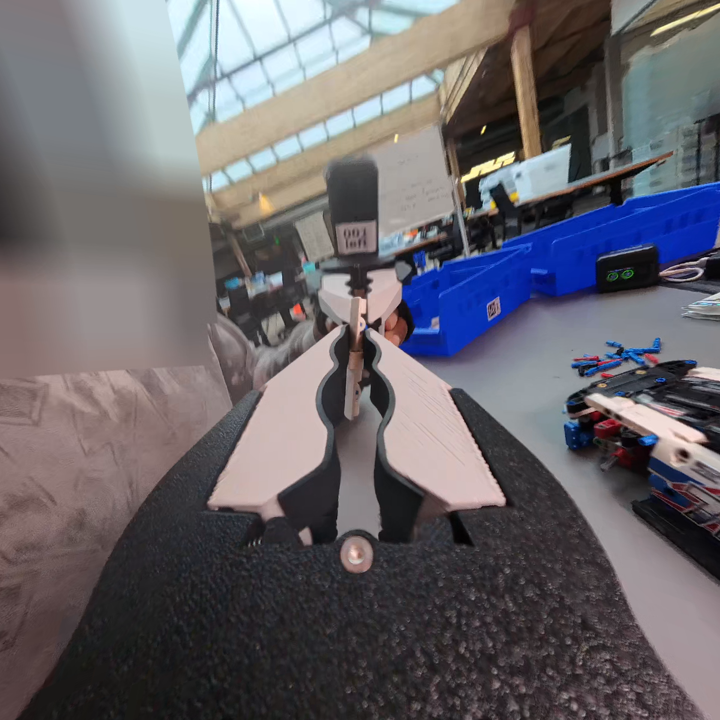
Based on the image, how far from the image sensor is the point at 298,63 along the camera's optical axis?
472.3 cm

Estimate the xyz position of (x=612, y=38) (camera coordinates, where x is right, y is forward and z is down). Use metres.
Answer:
(3.592, 4.303, -4.580)

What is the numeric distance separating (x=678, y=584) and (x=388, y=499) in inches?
7.25

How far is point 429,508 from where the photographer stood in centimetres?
6.5

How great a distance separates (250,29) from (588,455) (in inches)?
259.96

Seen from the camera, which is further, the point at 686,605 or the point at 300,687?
the point at 686,605

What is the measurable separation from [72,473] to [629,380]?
1.286ft

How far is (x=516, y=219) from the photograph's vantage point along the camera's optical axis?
122.38 inches

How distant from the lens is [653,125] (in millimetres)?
4120

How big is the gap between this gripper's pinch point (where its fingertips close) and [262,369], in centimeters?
33.4

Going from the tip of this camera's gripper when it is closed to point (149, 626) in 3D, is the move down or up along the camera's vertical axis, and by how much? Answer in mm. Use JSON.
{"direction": "down", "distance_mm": 53}

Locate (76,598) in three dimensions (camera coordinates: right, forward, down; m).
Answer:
(-0.154, 0.164, 0.129)

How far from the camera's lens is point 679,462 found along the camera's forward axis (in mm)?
163

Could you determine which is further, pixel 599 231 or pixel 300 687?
pixel 599 231

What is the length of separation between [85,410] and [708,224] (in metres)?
0.86

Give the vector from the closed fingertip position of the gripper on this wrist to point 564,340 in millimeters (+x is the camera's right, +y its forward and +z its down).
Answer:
(277, 257, -12)

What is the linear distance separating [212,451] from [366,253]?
10.67 inches

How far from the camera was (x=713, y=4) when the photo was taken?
3.47 metres

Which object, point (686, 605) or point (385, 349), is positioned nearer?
point (385, 349)

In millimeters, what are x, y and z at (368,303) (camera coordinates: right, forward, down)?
(5, 193, -36)

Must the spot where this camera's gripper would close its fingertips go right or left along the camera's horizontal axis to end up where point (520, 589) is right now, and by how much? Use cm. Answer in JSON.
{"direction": "right", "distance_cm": 2.5}

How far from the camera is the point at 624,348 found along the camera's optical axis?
1.125 ft

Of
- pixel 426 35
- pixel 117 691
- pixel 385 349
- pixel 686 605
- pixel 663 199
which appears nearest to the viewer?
pixel 117 691

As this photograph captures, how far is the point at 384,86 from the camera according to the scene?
4.49 meters

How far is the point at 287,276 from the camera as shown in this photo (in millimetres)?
4710

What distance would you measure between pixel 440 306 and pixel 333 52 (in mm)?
6357

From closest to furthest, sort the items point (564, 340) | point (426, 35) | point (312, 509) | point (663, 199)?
point (312, 509) → point (564, 340) → point (663, 199) → point (426, 35)
